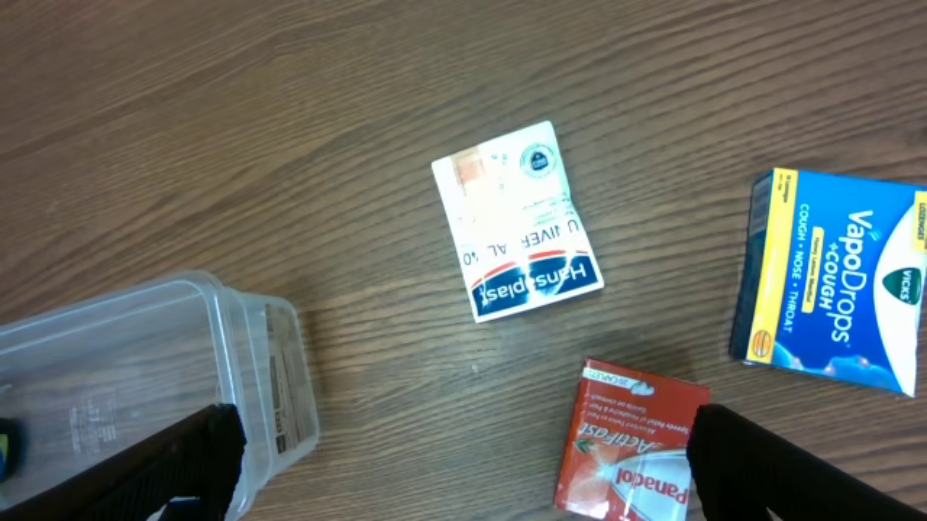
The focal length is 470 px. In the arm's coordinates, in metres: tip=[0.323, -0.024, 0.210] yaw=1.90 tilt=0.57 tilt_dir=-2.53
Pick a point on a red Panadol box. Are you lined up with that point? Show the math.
Red Panadol box: at (626, 476)
Spot straight below the gripper: (519, 349)
Gap right in the image ≈ 0.061 m
Gap up in the image ≈ -0.067 m
Image right, in the arm's axes = (cos(yaw), sin(yaw)) = (cos(1.90), sin(1.90)) = (-0.323, 0.946)
Image up, in the arm's axes = (-sin(yaw), cos(yaw)) = (-0.946, -0.323)
Move = gap right × image right + gap up × image up = 0.061 × (-0.323, 0.946) + (-0.067) × (-0.946, -0.323) = (0.044, 0.079) m
Goal = tip + move = (0.323, -0.024) + (0.044, 0.079) = (0.367, 0.055) m
Length of the move = √(0.044² + 0.079²) = 0.090 m
Lined up (within 0.02 m)? 0.090 ≥ 0.02, so no
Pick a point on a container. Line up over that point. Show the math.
Container: at (178, 345)
Spot straight below the gripper: (519, 349)
Gap right in the image ≈ -0.262 m
Gap up in the image ≈ -0.003 m
Image right, in the arm's axes = (cos(yaw), sin(yaw)) = (cos(1.90), sin(1.90)) = (-0.323, 0.946)
Image up, in the arm's axes = (-sin(yaw), cos(yaw)) = (-0.946, -0.323)
Move = gap right × image right + gap up × image up = -0.262 × (-0.323, 0.946) + (-0.003) × (-0.946, -0.323) = (0.087, -0.247) m
Goal = tip + move = (0.323, -0.024) + (0.087, -0.247) = (0.410, -0.271) m
Length of the move = √(0.087² + (-0.247)²) = 0.262 m
Already lined up (within 0.02 m)? 0.262 ≥ 0.02, so no
